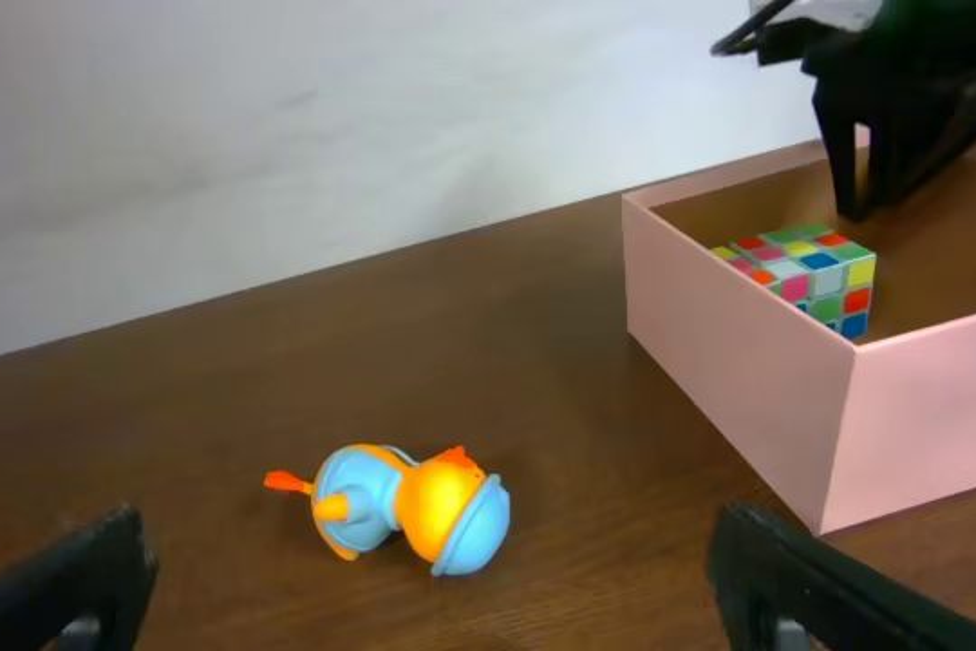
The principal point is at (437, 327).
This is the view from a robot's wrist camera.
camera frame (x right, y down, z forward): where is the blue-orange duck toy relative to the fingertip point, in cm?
-2.6, 4.5, 18.1
